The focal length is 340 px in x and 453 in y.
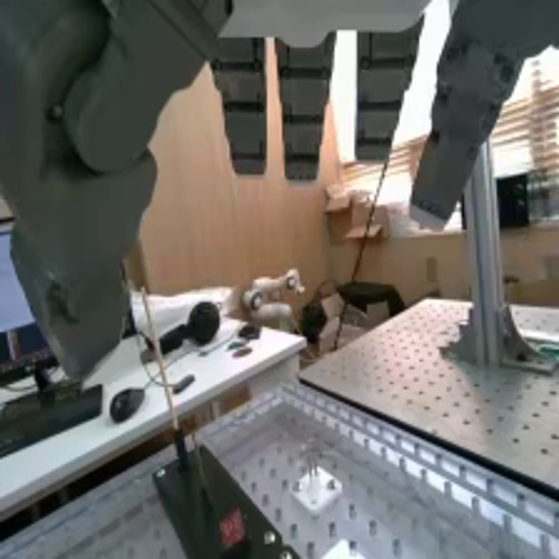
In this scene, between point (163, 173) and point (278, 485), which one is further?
point (163, 173)

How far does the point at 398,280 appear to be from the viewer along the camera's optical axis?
2.956 metres

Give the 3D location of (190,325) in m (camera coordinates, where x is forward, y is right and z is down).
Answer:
(1.080, -0.291, 0.112)

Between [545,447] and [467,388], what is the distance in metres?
0.118

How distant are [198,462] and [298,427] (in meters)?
0.128

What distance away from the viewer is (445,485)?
0.310m

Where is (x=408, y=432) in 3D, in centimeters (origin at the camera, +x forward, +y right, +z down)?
(40.3, 14.8, 13.8)

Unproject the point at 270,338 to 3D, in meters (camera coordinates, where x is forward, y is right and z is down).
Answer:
(1.010, -0.036, 0.133)

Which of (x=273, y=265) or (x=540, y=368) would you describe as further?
(x=273, y=265)

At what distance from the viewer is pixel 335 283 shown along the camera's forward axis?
3.498 metres

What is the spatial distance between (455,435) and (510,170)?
96.95 inches

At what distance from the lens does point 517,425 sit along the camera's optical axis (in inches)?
14.08

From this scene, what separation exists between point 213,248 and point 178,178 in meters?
0.472

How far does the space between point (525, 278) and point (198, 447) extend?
8.187ft

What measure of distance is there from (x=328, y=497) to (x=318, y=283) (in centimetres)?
309.0

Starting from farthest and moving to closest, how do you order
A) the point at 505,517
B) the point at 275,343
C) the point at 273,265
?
the point at 273,265 > the point at 275,343 > the point at 505,517

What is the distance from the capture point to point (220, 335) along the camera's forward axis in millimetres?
1142

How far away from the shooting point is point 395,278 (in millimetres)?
2976

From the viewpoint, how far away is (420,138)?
2.730 meters

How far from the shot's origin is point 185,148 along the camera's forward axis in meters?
2.583

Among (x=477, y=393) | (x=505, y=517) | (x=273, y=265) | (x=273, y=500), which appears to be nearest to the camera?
(x=505, y=517)

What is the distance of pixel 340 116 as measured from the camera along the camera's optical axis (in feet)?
11.683

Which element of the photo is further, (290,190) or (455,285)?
(290,190)
